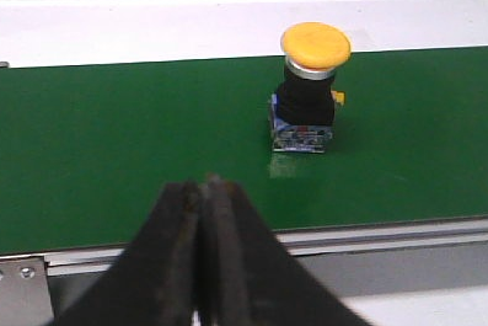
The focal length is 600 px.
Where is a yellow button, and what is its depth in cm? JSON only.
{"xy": [316, 46], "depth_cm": 31.9}
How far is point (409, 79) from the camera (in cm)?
42.0
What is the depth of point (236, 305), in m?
0.07
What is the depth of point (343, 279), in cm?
37.9
